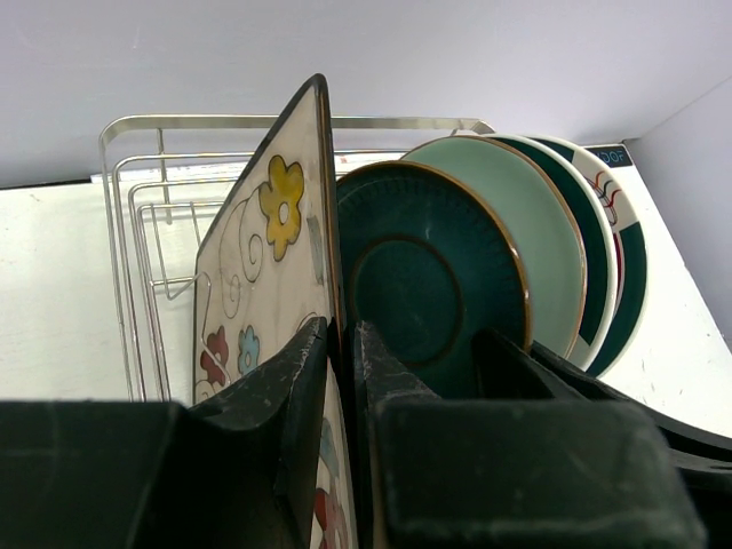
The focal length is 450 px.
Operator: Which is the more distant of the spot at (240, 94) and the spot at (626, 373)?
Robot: spot at (626, 373)
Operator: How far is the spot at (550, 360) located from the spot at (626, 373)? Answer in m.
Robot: 0.396
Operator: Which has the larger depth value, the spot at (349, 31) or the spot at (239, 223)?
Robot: spot at (349, 31)
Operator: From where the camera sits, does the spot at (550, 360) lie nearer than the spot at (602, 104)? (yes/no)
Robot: Yes.
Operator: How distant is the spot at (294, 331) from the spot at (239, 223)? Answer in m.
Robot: 0.090
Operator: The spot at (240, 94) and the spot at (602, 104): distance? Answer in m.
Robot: 0.434
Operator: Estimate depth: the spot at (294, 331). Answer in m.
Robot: 0.174
